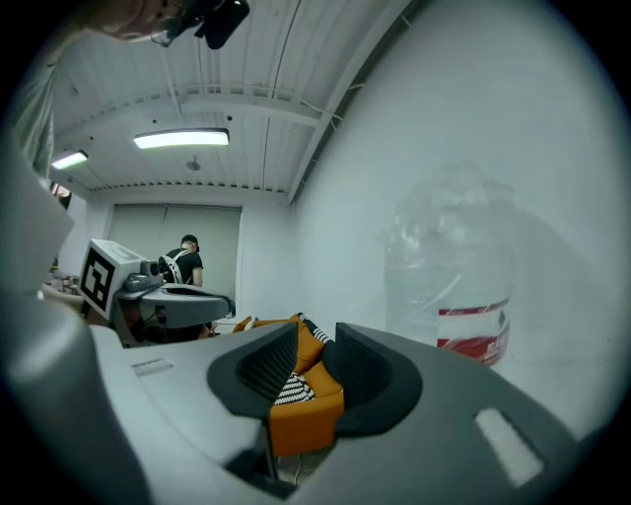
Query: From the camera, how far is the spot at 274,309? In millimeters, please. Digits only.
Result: 2418
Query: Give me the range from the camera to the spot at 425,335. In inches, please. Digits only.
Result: 6.6
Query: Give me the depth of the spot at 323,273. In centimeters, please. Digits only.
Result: 138.9
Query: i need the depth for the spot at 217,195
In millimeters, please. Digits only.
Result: 2492
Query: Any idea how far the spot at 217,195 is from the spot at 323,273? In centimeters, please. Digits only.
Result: 260.9
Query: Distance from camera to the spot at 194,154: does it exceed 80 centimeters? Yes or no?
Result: Yes.
